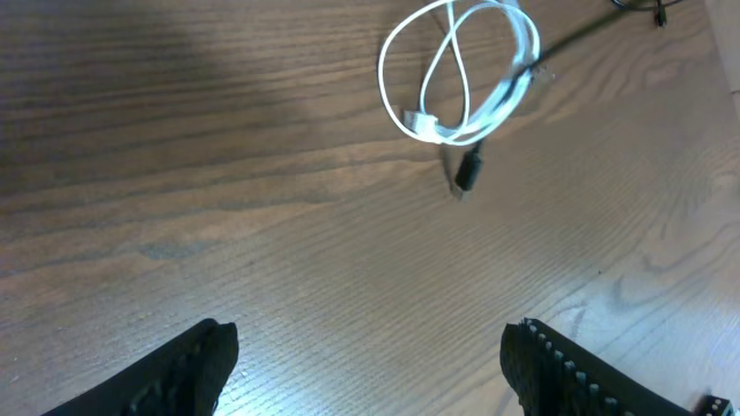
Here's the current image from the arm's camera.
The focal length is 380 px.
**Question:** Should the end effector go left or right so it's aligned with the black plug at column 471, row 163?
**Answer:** Confirmed: right.

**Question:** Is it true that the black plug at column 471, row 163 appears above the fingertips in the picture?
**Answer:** Yes.

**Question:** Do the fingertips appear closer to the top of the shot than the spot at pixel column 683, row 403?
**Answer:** Yes.

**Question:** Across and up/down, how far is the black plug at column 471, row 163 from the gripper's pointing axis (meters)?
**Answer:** Shift 0.079 meters right and 0.028 meters down.

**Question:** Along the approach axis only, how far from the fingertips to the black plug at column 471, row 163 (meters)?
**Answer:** 0.215 meters forward.

